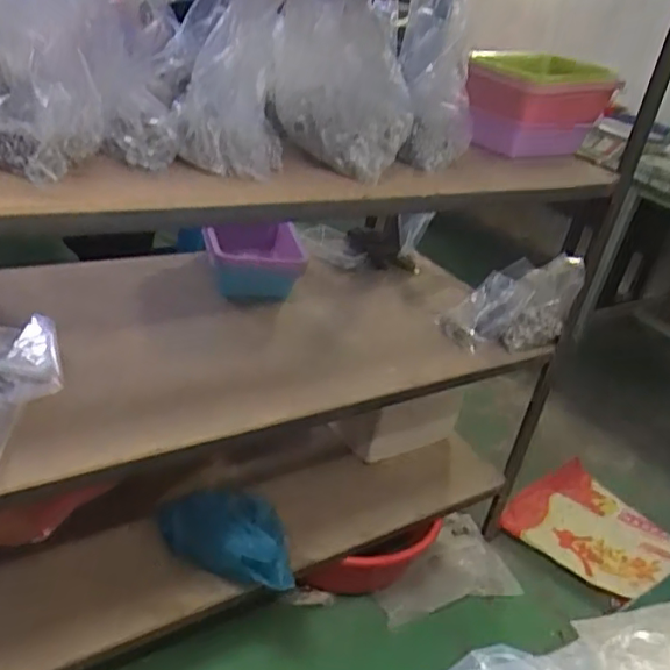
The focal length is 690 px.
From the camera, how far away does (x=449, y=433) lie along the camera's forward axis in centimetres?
173.2

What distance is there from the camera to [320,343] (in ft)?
4.394

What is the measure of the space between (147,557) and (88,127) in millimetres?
786

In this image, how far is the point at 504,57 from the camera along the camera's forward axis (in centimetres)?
115.8

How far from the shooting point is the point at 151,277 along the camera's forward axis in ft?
4.519

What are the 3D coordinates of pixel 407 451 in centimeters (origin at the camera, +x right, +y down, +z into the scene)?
(17.4, 28.0, 166.2)

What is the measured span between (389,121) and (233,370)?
18.71 inches

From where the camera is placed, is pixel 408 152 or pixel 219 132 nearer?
pixel 219 132

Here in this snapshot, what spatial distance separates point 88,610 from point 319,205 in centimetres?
76.7

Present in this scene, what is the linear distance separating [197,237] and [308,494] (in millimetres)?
611

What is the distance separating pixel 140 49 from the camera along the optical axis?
865 mm

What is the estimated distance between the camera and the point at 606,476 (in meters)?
2.099

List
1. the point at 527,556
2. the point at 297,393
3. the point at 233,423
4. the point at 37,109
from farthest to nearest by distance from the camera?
the point at 527,556 > the point at 297,393 > the point at 233,423 > the point at 37,109

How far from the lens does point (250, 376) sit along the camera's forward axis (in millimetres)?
1163

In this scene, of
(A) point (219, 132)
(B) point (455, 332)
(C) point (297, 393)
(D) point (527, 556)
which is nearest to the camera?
(A) point (219, 132)

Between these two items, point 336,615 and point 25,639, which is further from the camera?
point 336,615

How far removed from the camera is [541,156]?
121.4 centimetres

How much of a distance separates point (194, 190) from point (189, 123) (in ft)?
0.412

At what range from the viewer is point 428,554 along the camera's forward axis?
1.657m

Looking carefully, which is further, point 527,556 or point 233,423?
point 527,556

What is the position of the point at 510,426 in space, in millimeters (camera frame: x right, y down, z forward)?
(539, 281, 2136)

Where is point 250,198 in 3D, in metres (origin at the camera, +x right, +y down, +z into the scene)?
(-0.107, -0.173, 0.877)

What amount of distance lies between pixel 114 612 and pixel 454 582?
82.0 centimetres
